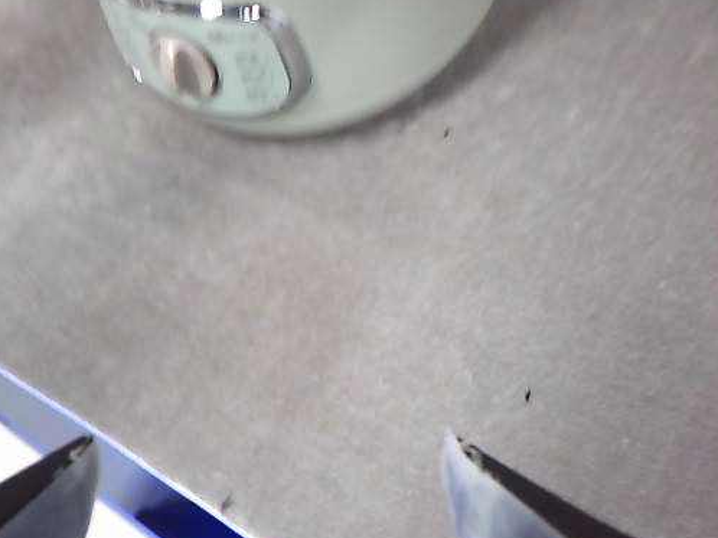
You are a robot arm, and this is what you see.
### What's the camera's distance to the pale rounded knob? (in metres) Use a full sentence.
The camera sees the pale rounded knob at a depth of 0.327 metres.

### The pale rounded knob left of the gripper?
yes

